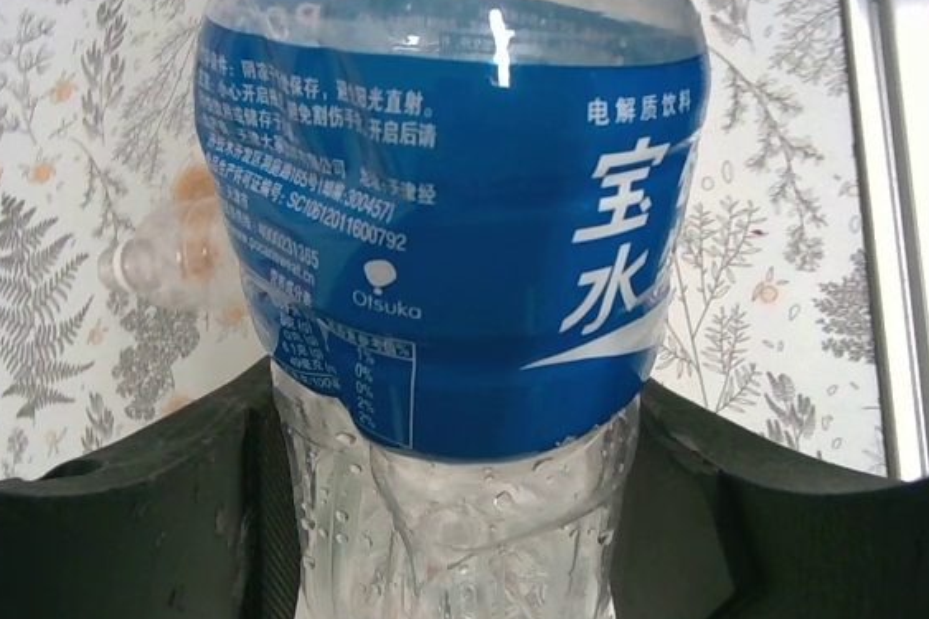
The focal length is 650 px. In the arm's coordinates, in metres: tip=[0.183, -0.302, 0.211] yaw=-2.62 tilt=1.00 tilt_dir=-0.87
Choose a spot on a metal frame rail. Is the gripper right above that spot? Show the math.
Metal frame rail: pixel (898, 167)
Going straight down, the gripper lands at: (451, 348)
Error right in the picture ~ 0.163 m
Error up in the picture ~ 0.083 m
Picture right, in the arm's axes = (cos(yaw), sin(yaw)) = (cos(-2.62), sin(-2.62)) = (-0.867, -0.498)
Picture up, in the arm's axes = (-sin(yaw), cos(yaw)) = (0.498, -0.867)
Move = error right * picture right + error up * picture up = 0.163 * (-0.867, -0.498) + 0.083 * (0.498, -0.867) = (-0.100, -0.153) m
Goal = tip + move = (0.183, -0.302) + (-0.100, -0.153) = (0.083, -0.455) m
Distance to move = sqrt((-0.100)**2 + (-0.153)**2) = 0.183 m
Lined up (within 0.02 m)? 0.183 >= 0.02, so no
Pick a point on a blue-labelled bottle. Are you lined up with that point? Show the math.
Blue-labelled bottle: pixel (452, 184)
Going straight down, the gripper lands at: (451, 348)
Error right in the picture ~ 0.027 m
Error up in the picture ~ 0.015 m
Picture right, in the arm's axes = (cos(yaw), sin(yaw)) = (cos(-2.62), sin(-2.62)) = (-0.867, -0.498)
Picture up, in the arm's axes = (-sin(yaw), cos(yaw)) = (0.498, -0.867)
Move = error right * picture right + error up * picture up = 0.027 * (-0.867, -0.498) + 0.015 * (0.498, -0.867) = (-0.016, -0.026) m
Goal = tip + move = (0.183, -0.302) + (-0.016, -0.026) = (0.167, -0.328) m
Distance to move = sqrt((-0.016)**2 + (-0.026)**2) = 0.031 m
Lined up (within 0.02 m)? 0.031 >= 0.02, so no
